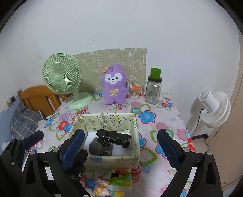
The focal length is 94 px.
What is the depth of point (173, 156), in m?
0.068
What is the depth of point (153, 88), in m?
0.441
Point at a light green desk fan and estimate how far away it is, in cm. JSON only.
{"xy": [63, 78], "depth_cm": 35.1}
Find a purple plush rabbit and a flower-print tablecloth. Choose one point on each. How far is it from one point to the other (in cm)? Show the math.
Purple plush rabbit: pixel (114, 88), depth ≈ 47.7 cm
Flower-print tablecloth: pixel (159, 121), depth ≈ 38.6 cm
Difference in the image plane ≈ 26.1 cm
Depth difference = 47.7 - 38.6 = 9.1 cm
Distance = √(difference in the image plane² + depth difference²) = √(26.1² + 9.1²) = 27.6 cm
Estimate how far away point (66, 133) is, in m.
0.355
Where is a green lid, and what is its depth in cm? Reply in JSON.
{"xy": [155, 73], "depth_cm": 40.6}
